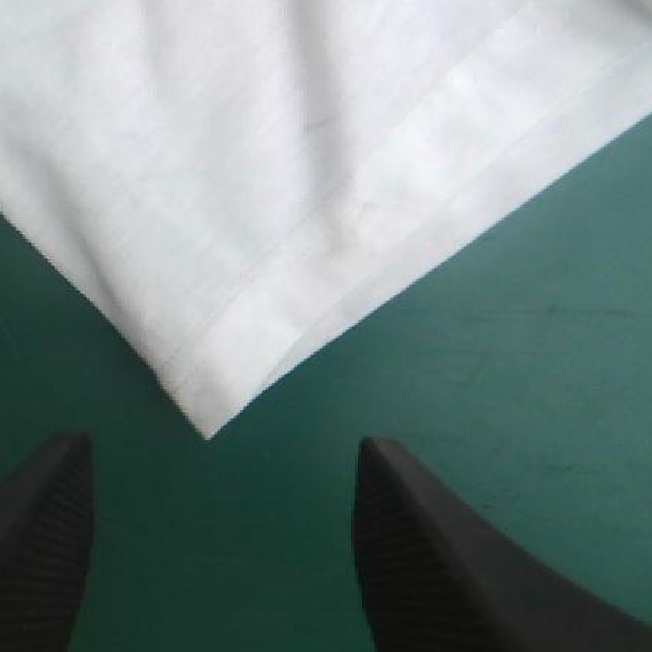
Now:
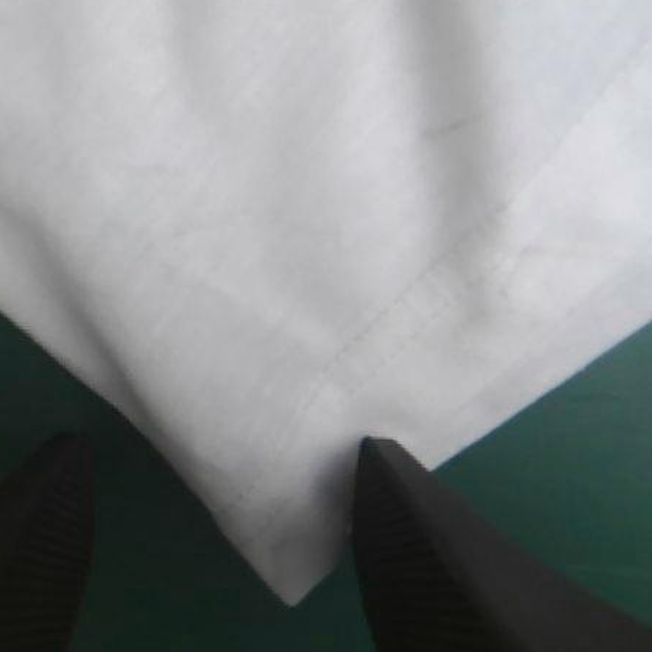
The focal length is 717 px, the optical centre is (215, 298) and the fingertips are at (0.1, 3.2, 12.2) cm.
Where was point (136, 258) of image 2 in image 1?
[113, 191]
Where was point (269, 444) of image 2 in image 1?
[196, 325]
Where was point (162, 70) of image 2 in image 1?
[138, 74]
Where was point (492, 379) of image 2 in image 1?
[347, 292]
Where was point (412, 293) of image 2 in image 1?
[296, 232]
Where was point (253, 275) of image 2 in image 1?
[192, 212]
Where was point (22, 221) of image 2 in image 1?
[39, 163]
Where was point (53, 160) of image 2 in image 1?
[62, 124]
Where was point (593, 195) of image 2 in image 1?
[408, 172]
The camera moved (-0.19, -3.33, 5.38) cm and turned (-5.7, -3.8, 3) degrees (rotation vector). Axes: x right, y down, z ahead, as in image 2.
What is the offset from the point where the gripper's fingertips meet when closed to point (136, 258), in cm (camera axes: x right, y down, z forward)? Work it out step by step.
In image 1: (113, 191)
Lens distortion: small
Corrected for the turn = (113, 191) rotated by (5.7, 3.8, -3) degrees = (152, 122)
Shift in y = 122 - 258 = -136 px
Pixels from centre = 122 - 298 = -176 px
Depth = (focal length * move down - pixels from centre * move ahead) / shift = (717 * (-3.33) - (-176) * 5.38) / (-136) = (-2387.61 - (-946.88)) / (-136) = -1440.73 / (-136) = 10.6 cm
Right of the camera = (x - centre x) * depth / focal length = (136 - 215) * 10.6 / 717 = -1.2 cm
Down from the camera = (y - centre y) * depth / focal length = (258 - 298) * 10.6 / 717 = -0.6 cm
From the fingertips = (right, down, depth) - fingertips = (-1.2, -0.6, 10.6) - (0.1, 3.2, 12.2) = (-1.3, -3.8, -1.6) cm
Between the fingers? no
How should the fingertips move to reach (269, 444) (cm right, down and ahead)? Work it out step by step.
In image 1: (196, 325)
Lens distortion: small
Corrected for the turn = (196, 325) rotated by (5.7, 3.8, -3) degrees = (243, 253)
Shift in y = 253 - 444 = -191 px
Pixels from centre = 253 - 298 = -45 px
Depth = (focal length * move down - pixels from centre * move ahead) / shift = (717 * (-3.33) - (-45) * 5.38) / (-191) = (-2387.61 - (-242.1)) / (-191) = -2145.51 / (-191) = 11.2 cm
Right of the camera = (x - centre x) * depth / focal length = (269 - 215) * 11.2 / 717 = 0.8 cm
Down from the camera = (y - centre y) * depth / focal length = (444 - 298) * 11.2 / 717 = 2.3 cm
From the fingertips = (right, down, depth) - fingertips = (0.8, 2.3, 11.2) - (0.1, 3.2, 12.2) = (0.7, -0.9, -1.0) cm
Between the fingers? maybe
